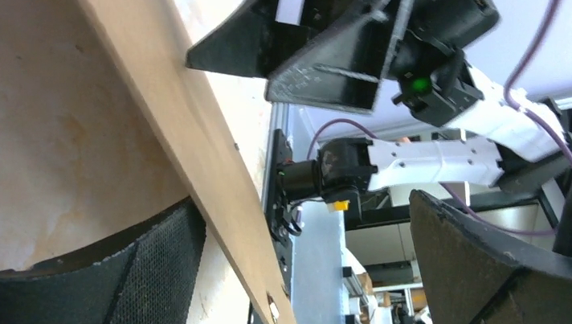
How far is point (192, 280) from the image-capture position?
0.424 ft

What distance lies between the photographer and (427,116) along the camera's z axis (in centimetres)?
35.5

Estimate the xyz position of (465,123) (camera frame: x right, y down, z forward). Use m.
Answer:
(0.210, -0.045, 0.389)

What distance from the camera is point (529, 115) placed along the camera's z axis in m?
0.40

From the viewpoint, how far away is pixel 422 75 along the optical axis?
33.5cm

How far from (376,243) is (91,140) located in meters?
3.85

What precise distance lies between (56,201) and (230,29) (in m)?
0.16

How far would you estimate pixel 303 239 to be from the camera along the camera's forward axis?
64.0cm

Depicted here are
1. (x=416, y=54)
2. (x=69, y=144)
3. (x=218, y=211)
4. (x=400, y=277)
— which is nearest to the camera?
(x=218, y=211)

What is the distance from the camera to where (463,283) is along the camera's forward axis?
0.09 m

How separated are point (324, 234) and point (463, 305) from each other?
0.72 metres

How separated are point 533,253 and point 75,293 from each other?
0.10 meters

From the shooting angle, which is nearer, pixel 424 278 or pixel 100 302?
pixel 100 302

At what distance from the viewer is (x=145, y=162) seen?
0.28 meters

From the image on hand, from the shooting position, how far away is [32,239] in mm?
190

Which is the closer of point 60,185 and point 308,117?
point 60,185

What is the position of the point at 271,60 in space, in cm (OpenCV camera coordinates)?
(-1.2, -8.8, 30.0)

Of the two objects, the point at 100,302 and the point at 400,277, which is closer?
the point at 100,302

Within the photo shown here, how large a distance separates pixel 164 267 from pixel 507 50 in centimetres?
75.4

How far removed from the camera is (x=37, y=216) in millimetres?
195

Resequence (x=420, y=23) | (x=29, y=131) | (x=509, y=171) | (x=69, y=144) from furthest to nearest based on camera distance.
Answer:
(x=509, y=171) > (x=420, y=23) > (x=69, y=144) > (x=29, y=131)

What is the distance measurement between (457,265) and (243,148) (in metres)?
0.40

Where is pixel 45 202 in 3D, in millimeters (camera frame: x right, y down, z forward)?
(-133, 22, 201)
